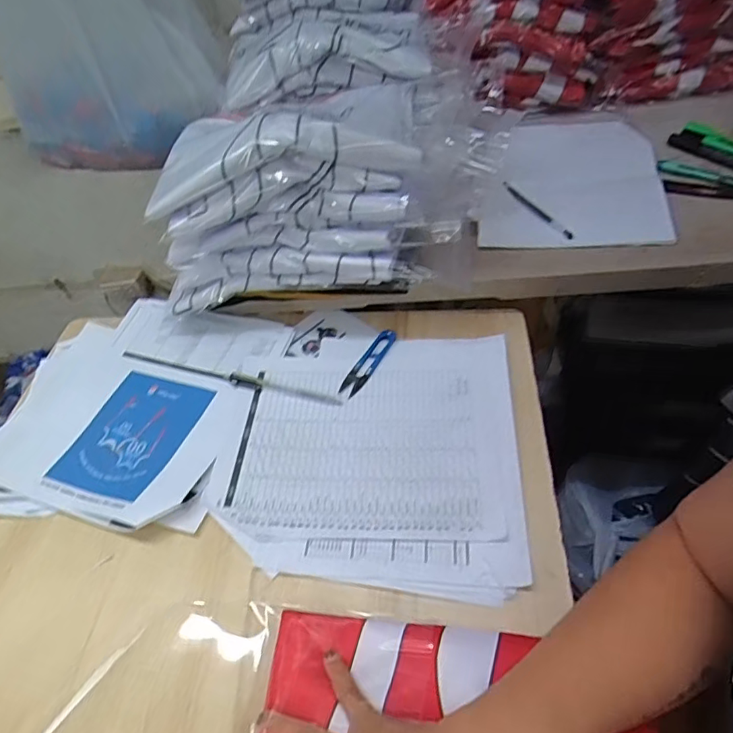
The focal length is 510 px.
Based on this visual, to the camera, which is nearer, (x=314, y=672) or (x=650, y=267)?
(x=314, y=672)

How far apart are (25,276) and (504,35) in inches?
58.53

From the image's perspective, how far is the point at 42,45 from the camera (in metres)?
0.602

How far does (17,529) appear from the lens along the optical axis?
0.496 meters

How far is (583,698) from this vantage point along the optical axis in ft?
1.003

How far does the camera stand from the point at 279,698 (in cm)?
37.1

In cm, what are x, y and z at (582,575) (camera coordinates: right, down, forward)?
(36.6, 35.5, 86.9)

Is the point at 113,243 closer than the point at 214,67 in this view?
No

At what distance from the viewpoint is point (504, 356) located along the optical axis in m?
0.569

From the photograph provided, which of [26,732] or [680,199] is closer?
[26,732]

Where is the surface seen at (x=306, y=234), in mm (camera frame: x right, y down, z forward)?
(-65, -143, 553)

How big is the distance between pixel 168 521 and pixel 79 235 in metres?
1.239

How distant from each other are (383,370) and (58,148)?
1.843 feet

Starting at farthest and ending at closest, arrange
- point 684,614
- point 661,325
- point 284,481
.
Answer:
1. point 661,325
2. point 284,481
3. point 684,614

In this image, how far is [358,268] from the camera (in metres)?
0.548

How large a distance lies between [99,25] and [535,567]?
0.739 meters

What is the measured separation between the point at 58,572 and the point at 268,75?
592mm

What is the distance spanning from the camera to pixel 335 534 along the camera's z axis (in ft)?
1.517

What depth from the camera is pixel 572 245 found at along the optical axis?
1.971ft

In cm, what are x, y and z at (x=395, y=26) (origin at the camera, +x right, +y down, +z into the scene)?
(3.8, -45.1, 68.0)

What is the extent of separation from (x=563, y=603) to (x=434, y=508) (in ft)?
0.420

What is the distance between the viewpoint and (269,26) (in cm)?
77.0

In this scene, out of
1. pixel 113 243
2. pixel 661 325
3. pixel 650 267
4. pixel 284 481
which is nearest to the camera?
pixel 284 481
